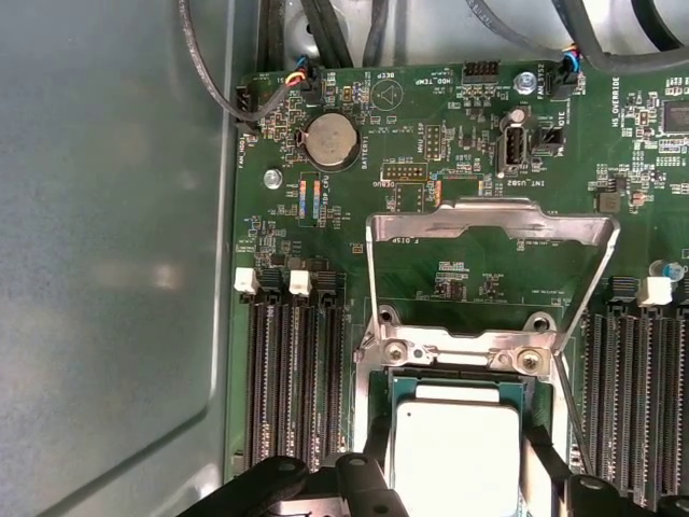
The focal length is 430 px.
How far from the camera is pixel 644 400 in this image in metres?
0.141

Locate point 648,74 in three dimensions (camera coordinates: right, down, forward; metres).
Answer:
(0.105, -0.066, 0.145)

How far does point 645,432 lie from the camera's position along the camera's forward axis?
0.141 metres

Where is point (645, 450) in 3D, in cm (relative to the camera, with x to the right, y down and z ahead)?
(10.1, 6.2, 14.1)

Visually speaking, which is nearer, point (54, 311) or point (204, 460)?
point (54, 311)

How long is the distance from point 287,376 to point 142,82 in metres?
0.109

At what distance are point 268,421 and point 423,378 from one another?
62 millimetres

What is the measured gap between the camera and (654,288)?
0.420ft

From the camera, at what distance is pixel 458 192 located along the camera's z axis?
0.511 ft

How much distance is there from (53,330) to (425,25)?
6.67 inches

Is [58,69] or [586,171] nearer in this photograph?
[58,69]

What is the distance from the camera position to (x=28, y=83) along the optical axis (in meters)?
0.087

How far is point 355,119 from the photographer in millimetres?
162

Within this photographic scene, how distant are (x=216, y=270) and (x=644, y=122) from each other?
0.528ft

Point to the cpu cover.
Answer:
(495, 220)

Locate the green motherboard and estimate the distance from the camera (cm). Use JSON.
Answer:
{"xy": [356, 214], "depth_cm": 16.2}

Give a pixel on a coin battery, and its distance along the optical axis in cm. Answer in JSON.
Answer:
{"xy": [327, 140], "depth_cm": 15.9}

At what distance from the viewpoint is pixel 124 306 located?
0.379 ft

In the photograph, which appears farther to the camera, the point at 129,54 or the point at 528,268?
the point at 528,268

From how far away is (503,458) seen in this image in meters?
0.144
